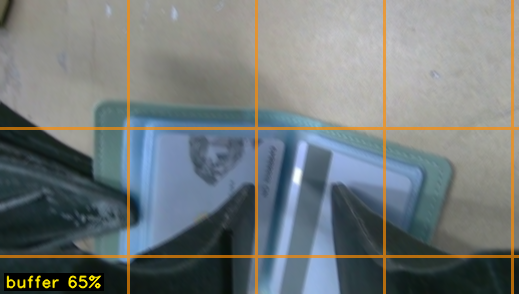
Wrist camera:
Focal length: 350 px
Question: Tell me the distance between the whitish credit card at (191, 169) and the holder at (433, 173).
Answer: The distance of the whitish credit card at (191, 169) from the holder at (433, 173) is about 3.8 inches.

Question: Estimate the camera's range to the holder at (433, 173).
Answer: Along the camera's viewing axis, the holder at (433, 173) is 5.1 inches out.

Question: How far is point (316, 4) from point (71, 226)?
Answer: The distance of point (316, 4) from point (71, 226) is about 5.5 inches.

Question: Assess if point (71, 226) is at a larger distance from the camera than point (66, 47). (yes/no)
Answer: no

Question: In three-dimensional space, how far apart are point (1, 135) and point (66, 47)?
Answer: The direct distance between point (1, 135) and point (66, 47) works out to 7.1 inches.

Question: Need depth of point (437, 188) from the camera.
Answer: The range from the camera to point (437, 188) is 5.1 inches.

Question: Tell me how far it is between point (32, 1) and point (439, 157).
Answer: As the crow flies, point (32, 1) to point (439, 157) is 14.0 inches.

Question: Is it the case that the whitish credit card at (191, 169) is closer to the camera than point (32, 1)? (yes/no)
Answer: yes

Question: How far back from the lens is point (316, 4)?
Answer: From the viewpoint of this photo, point (316, 4) is 5.9 inches away.

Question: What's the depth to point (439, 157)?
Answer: The image puts point (439, 157) at a depth of 5.0 inches.

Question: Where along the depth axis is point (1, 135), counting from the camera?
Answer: The range from the camera to point (1, 135) is 5.8 inches.

